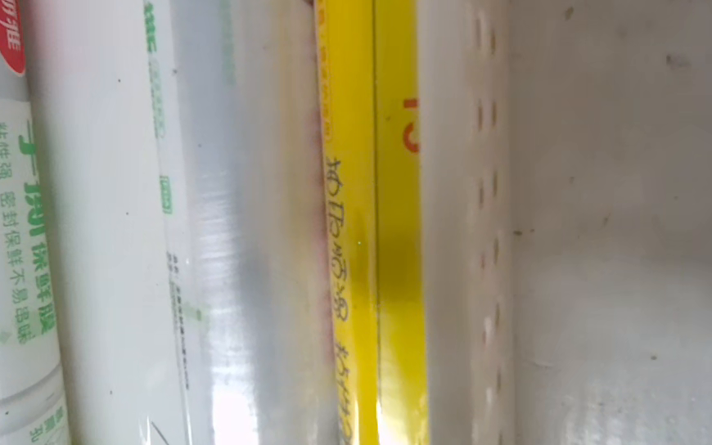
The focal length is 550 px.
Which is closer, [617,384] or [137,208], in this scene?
[617,384]

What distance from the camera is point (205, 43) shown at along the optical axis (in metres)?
0.109

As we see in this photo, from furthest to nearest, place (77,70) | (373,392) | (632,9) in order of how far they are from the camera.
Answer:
(77,70) → (632,9) → (373,392)

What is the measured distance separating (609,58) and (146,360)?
0.568 feet

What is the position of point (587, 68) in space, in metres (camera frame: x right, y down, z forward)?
(0.054, -0.035, 0.141)

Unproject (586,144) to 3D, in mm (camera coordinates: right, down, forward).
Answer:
(55, -18, 144)

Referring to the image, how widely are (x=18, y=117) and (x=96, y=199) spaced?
3.9 centimetres

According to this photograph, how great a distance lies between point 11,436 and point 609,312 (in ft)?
0.663

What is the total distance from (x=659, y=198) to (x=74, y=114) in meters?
0.186

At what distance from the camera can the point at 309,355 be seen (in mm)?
125

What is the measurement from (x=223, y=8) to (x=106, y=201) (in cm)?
11.3

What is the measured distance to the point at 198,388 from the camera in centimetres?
12.8

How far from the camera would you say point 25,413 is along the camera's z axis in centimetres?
19.4

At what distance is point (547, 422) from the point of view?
15.9 centimetres

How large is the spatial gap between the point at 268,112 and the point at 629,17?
0.087 m

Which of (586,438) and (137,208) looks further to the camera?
(137,208)

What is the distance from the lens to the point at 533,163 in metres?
0.149

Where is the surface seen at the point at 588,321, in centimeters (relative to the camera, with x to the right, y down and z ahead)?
(5.8, 2.4, 15.1)

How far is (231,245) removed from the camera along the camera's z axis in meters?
0.117

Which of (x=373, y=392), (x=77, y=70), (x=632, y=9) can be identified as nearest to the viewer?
(x=373, y=392)

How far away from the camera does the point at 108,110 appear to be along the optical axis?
0.609 ft

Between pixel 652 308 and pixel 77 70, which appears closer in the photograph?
pixel 652 308

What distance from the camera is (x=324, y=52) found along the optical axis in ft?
0.340
